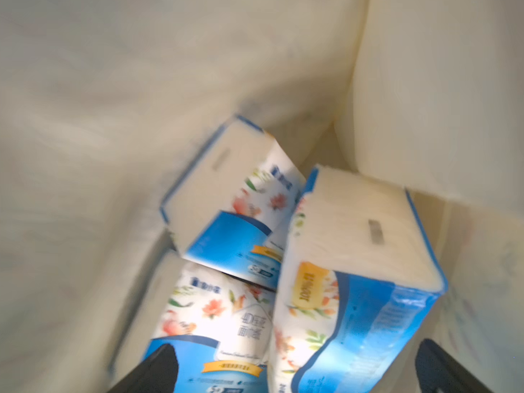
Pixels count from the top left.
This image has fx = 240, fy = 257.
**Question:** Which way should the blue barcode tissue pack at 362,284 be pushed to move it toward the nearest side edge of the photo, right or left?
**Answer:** Right

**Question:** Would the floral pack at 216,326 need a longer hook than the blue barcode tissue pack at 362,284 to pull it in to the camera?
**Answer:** Yes

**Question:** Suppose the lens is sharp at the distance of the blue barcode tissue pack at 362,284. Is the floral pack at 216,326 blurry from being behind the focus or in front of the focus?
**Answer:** Behind the focus

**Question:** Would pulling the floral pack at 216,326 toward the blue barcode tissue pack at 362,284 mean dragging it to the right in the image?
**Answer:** Yes

